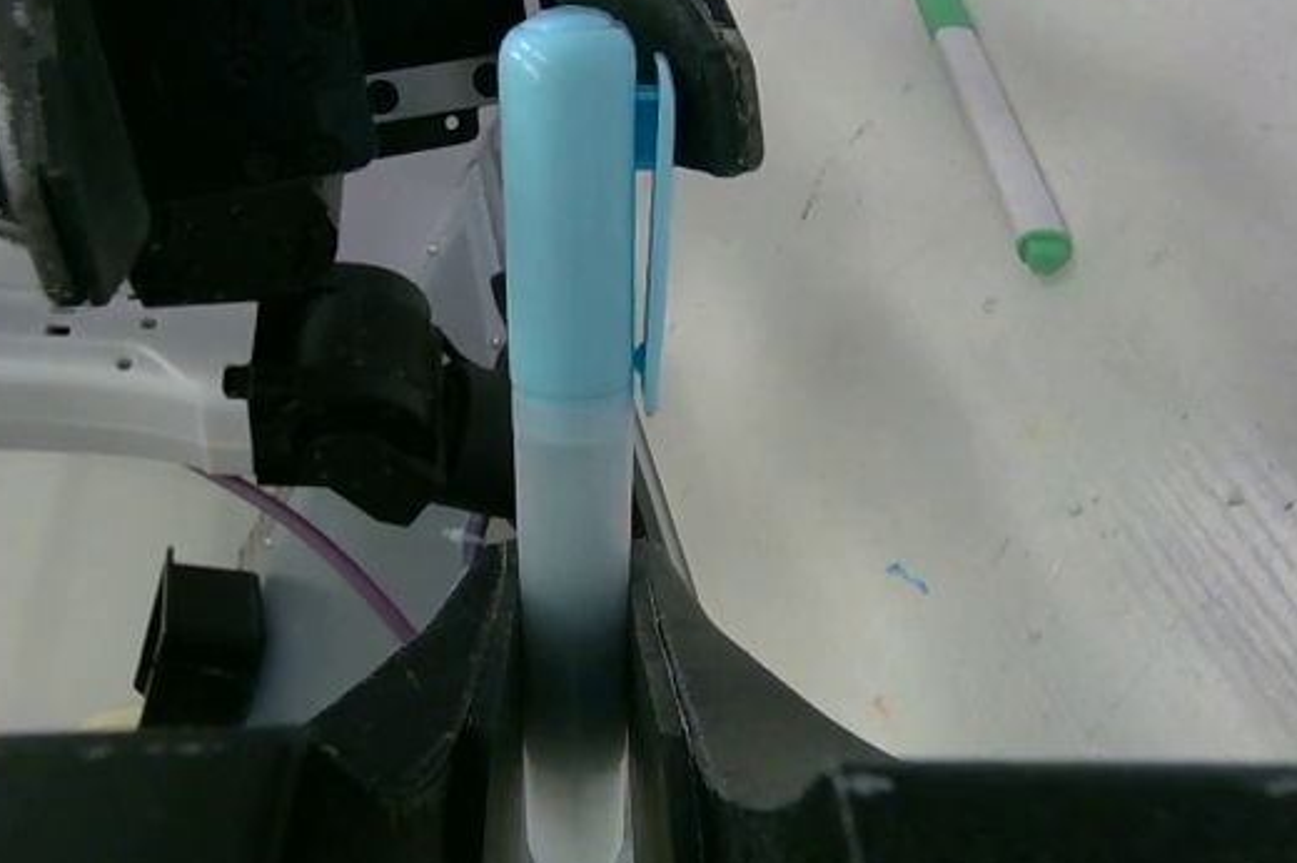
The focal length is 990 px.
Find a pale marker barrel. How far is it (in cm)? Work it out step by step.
Pixel: (572, 510)
Edges: (515, 448), (632, 448)
Size in the image = 632 - 515 = 117 px
True size: about 1.4 cm
Distance from the camera = focal length * true size / size in the image = 990 * 1.4 / 117 = 11.8 cm
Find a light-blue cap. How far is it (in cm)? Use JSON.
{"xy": [572, 210], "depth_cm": 10.4}
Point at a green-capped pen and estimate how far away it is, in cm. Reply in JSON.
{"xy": [991, 123], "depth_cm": 28.7}
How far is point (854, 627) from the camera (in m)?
0.289
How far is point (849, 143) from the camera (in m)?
0.348
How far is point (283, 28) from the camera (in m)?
0.160
